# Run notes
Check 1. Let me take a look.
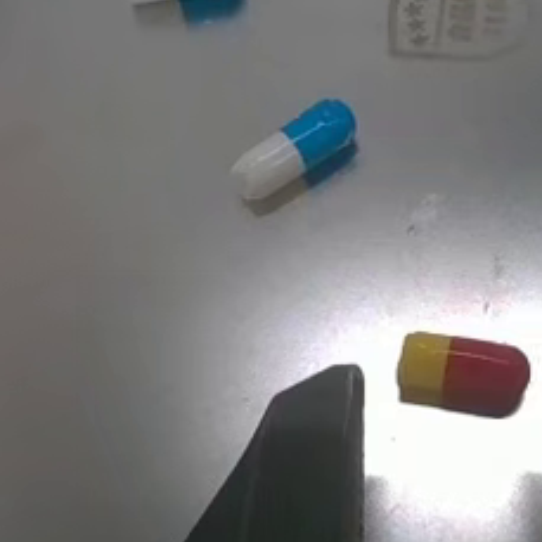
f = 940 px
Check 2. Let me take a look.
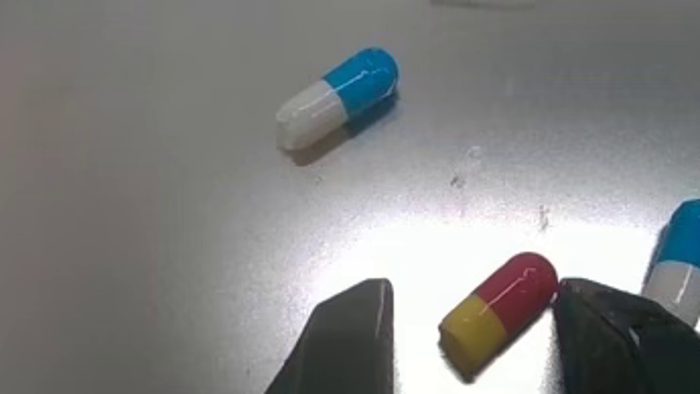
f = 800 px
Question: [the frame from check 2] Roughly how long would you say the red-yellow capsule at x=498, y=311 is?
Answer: Probably 18 mm.

